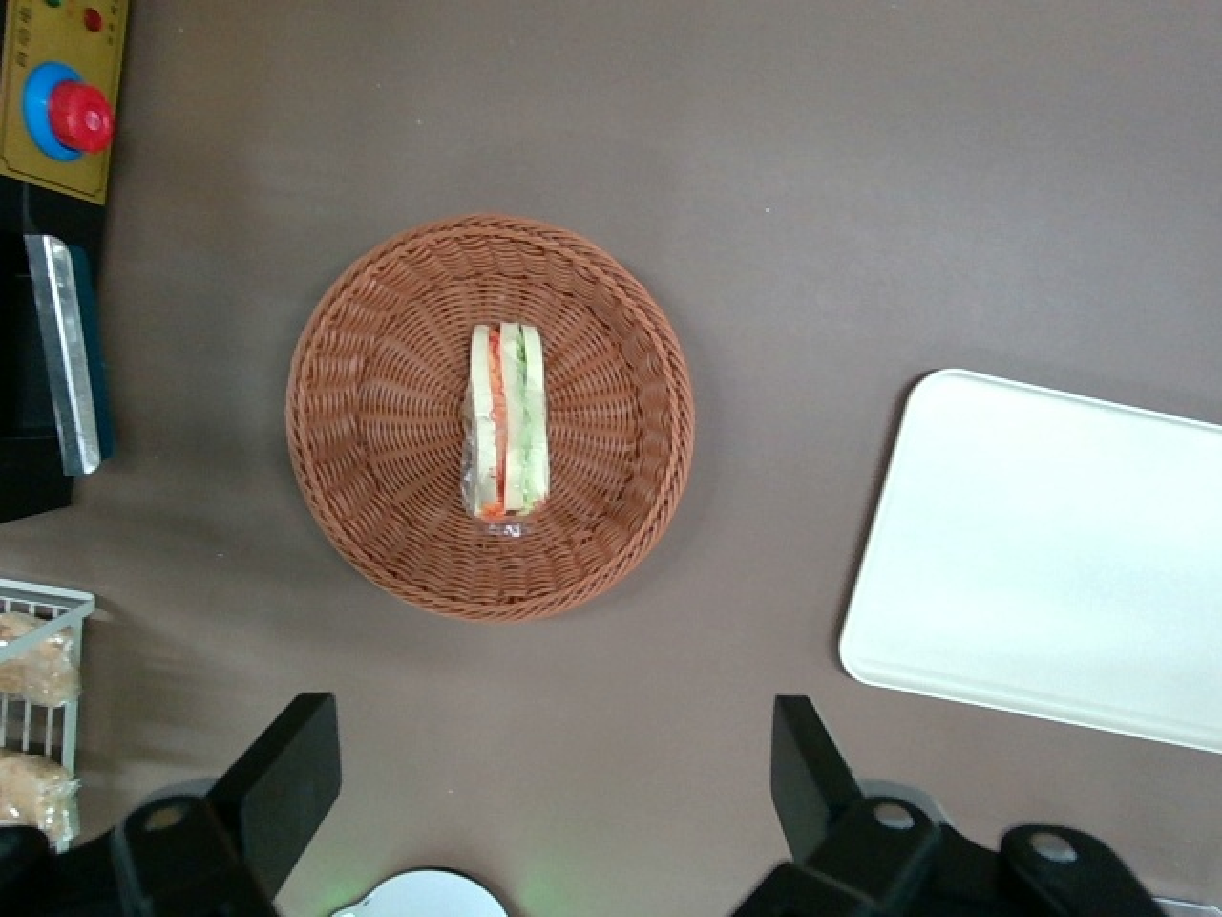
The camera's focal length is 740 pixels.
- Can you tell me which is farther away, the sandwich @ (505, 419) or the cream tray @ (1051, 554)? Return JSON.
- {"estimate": "cream tray"}
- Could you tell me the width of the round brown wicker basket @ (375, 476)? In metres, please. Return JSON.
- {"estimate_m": 0.294}
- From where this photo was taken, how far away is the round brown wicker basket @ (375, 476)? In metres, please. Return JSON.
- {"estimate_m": 0.582}
